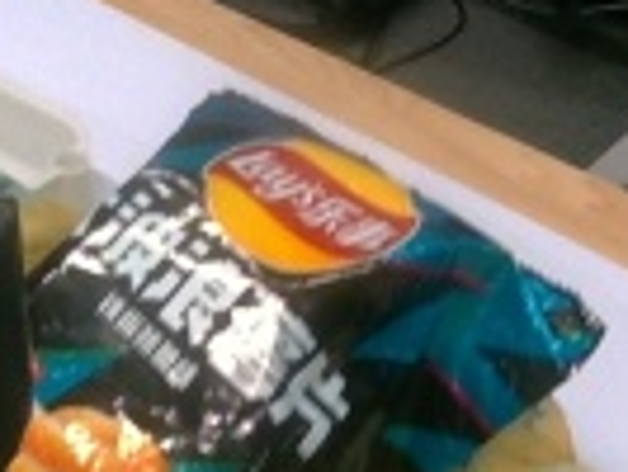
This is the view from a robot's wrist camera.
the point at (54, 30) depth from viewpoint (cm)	56.4
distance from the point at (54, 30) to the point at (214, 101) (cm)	26.8
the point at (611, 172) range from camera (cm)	157.1
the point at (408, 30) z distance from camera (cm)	191.5
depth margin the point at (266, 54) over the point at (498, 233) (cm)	14.0
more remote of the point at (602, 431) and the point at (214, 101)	point at (602, 431)
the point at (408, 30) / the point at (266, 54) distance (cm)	135.3
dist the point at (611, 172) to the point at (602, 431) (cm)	124.8
